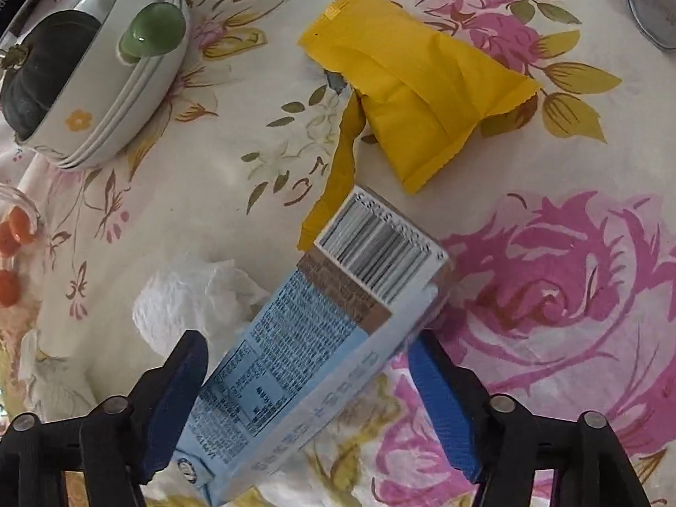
1. Test: the blue carton near (308, 345) width greater than 7.4 cm? Format: JSON
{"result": false}
2. camera to the blue carton near (308, 345) distance pls
Report lengths in centimetres. Format: JSON
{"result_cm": 9.2}
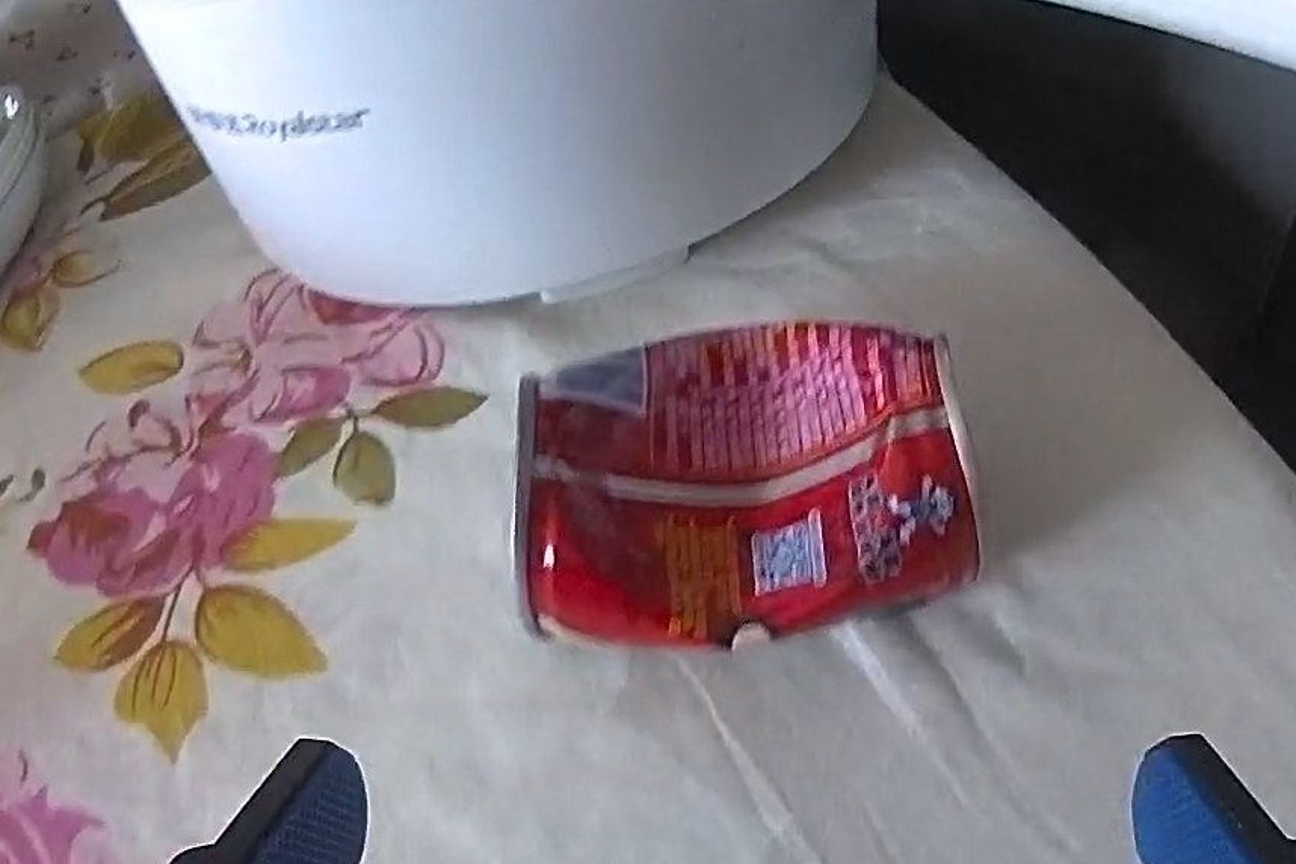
3. Test: the crushed red can near (746, 502) width greater than 10 cm? Format: JSON
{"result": false}
4. camera to the white electric pot near (505, 26) distance pls
Report lengths in centimetres. Format: JSON
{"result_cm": 16.7}
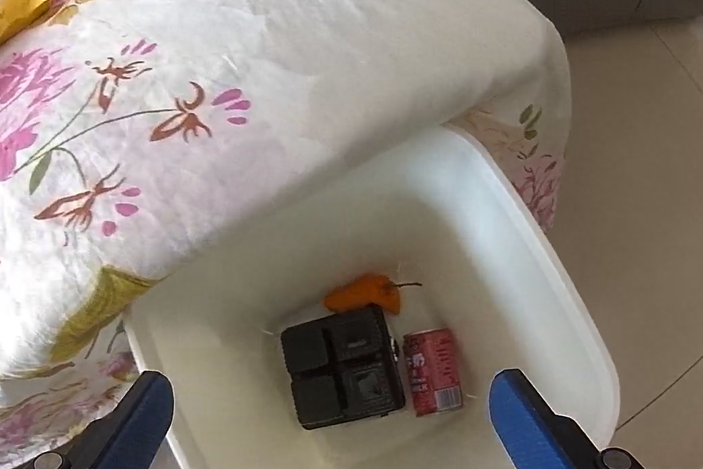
5. Test: the black tray near (344, 367) width greater than 20 cm? Format: JSON
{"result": false}
6. camera to the black tray near (344, 367) distance pls
Report lengths in centimetres. Format: JSON
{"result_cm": 40.6}
